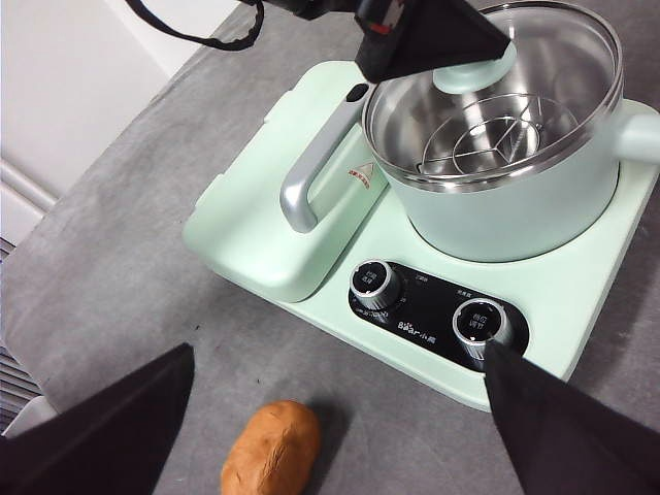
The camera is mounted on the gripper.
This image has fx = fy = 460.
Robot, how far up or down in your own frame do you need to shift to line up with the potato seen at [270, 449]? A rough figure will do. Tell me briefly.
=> Moving 0.18m down aligns it.
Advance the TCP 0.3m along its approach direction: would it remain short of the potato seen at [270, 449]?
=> no
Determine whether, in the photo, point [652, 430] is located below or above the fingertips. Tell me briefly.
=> In the photo, point [652, 430] is below the fingertips.
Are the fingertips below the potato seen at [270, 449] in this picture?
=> No.
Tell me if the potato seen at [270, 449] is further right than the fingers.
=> no
